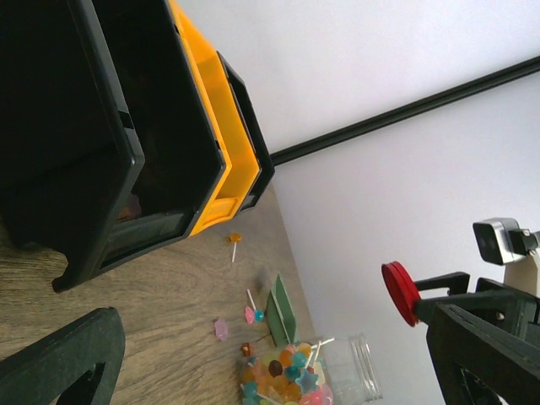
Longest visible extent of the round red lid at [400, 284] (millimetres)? 57
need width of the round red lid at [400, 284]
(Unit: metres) 0.025
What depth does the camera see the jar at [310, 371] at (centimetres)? 31.2
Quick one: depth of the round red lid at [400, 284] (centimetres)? 30.0
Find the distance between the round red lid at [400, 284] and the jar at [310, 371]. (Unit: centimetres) 11.8
